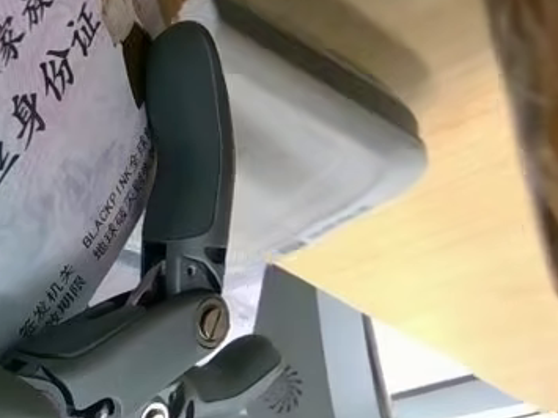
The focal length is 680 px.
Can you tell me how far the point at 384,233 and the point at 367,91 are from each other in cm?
10.2

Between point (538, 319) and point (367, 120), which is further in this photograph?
point (538, 319)

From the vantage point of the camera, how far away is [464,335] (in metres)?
0.42

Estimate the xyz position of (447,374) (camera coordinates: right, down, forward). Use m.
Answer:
(0.759, 0.768, 3.361)

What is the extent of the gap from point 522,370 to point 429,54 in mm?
367

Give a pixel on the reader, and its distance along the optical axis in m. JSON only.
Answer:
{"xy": [326, 112], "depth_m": 0.184}

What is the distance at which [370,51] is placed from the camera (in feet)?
0.63

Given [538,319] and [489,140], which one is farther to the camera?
[538,319]

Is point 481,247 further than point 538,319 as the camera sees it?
No

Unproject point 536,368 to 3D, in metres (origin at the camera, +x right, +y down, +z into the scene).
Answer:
(0.174, 0.109, 0.508)

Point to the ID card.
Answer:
(13, 145)

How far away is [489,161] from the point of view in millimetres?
255

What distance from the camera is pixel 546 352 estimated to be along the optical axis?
48.1 centimetres

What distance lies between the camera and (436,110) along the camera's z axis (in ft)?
0.73

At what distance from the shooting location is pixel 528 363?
495 millimetres

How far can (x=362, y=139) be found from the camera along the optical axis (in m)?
0.19

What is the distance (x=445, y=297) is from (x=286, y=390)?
1.00 metres

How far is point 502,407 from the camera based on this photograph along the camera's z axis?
338.3 centimetres
